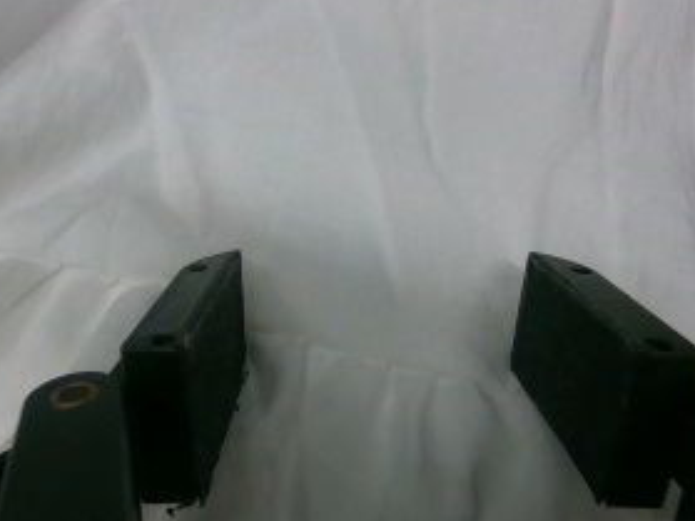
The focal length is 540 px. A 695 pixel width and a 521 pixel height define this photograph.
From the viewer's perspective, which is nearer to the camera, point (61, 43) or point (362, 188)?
point (362, 188)

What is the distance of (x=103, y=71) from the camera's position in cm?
15.9

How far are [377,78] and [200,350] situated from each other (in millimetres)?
112

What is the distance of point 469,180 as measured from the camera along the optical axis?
13.3 cm

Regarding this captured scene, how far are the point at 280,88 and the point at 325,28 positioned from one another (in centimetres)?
2.7

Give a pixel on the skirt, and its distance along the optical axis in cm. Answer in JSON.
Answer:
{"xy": [359, 123], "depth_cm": 14.7}

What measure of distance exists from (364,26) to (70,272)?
0.113m

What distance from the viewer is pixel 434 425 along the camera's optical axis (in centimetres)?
9.4

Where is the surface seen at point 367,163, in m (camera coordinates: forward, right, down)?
(0.136, 0.005, -0.024)

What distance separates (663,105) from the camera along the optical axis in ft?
0.508

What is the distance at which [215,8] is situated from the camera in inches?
6.75

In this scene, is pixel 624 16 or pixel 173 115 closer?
pixel 173 115

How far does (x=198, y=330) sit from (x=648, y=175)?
0.116 m

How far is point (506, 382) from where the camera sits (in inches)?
3.89

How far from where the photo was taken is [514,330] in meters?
0.106

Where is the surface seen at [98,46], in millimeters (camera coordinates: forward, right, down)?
(163, -76, -65)

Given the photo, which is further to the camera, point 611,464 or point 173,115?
point 173,115

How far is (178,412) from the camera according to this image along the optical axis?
0.226ft
